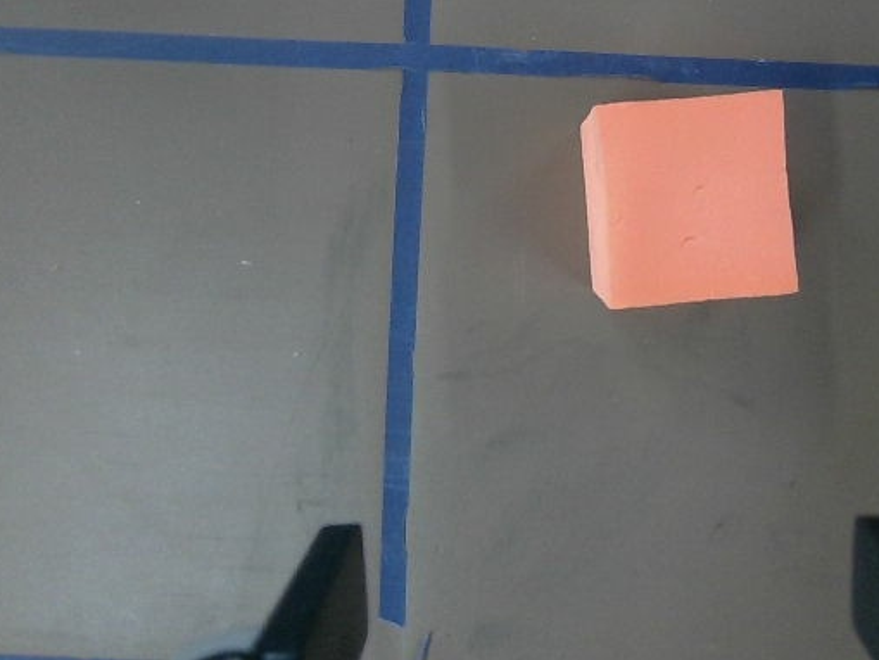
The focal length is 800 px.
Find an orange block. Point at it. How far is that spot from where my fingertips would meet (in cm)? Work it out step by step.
Where the fingertips would meet: pixel (603, 539), depth ≈ 16.0 cm
Orange block: pixel (688, 199), depth ≈ 24.1 cm
Ahead = object depth - fingertip depth = 24.1 - 16.0 = 8.1 cm
Right of the fingertips ≈ 3.1 cm
Down from the fingertips ≈ -7.3 cm
Distance = √(ahead² + right² + down²) = √(8.1² + 3.1² + (-7.3)²) = 11.3 cm
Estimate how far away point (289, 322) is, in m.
0.300
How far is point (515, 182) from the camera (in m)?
0.299
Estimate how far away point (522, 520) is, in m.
0.305
